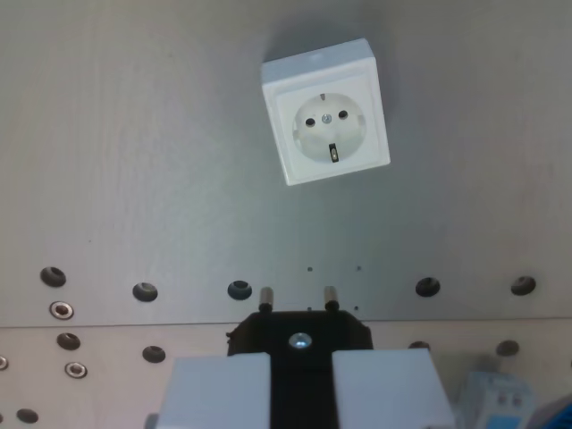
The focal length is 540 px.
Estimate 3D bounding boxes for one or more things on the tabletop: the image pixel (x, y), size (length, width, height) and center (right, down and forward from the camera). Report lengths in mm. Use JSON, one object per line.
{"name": "white power socket", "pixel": [324, 108], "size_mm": [62, 60, 51], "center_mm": [23, -61, 315]}

